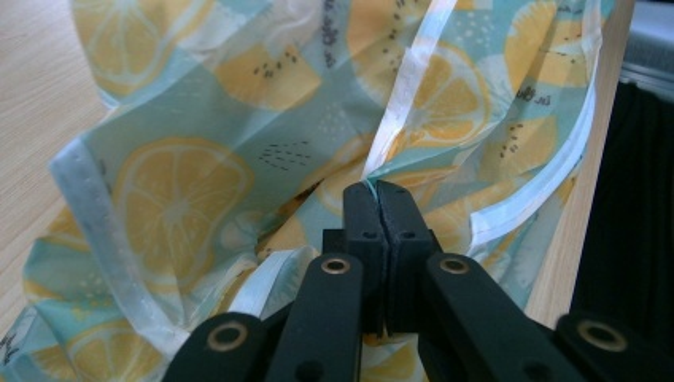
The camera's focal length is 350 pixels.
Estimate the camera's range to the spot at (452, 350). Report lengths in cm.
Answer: 6.3 centimetres
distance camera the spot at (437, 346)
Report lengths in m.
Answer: 0.068 metres
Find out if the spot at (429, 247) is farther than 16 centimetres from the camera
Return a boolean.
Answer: false
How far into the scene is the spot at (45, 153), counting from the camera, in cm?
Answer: 21.0 centimetres
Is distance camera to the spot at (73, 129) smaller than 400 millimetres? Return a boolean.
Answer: true
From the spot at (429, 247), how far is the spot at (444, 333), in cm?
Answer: 1.8 centimetres
